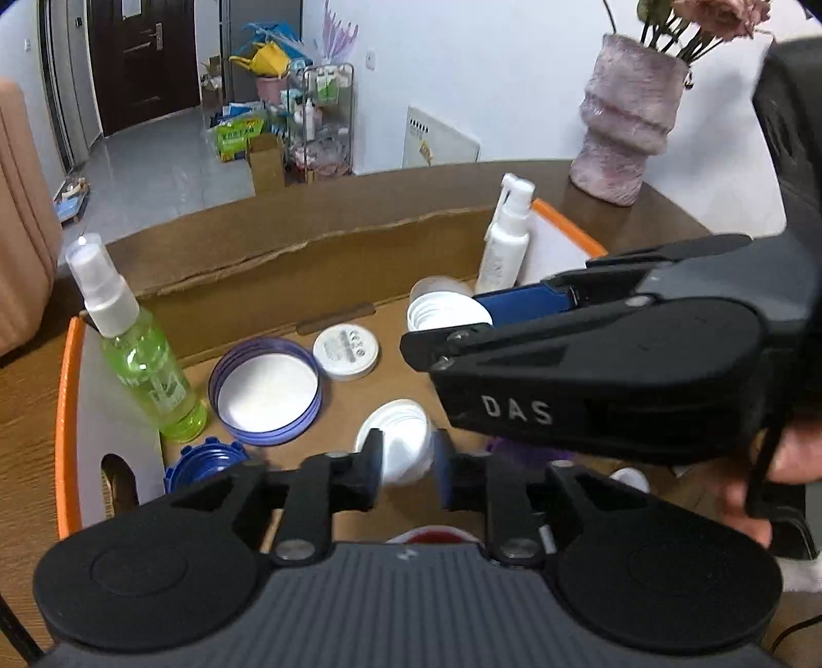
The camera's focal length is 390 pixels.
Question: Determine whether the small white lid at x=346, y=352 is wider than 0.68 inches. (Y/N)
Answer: Y

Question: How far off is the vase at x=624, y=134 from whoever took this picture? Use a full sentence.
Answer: In this image, the depth of the vase at x=624, y=134 is roughly 37.6 centimetres.

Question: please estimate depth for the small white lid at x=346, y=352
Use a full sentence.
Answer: The depth of the small white lid at x=346, y=352 is 23.3 centimetres.

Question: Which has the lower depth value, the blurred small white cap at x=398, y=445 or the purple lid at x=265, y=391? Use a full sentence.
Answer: Between the blurred small white cap at x=398, y=445 and the purple lid at x=265, y=391, the lens is nearest to the blurred small white cap.

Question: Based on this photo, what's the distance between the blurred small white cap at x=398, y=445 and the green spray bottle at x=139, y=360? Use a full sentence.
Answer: Measured in 3D, the distance from the blurred small white cap at x=398, y=445 to the green spray bottle at x=139, y=360 is 12.2 centimetres.

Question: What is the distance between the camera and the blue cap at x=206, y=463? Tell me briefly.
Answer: The blue cap at x=206, y=463 sits 16.7 centimetres from the camera.

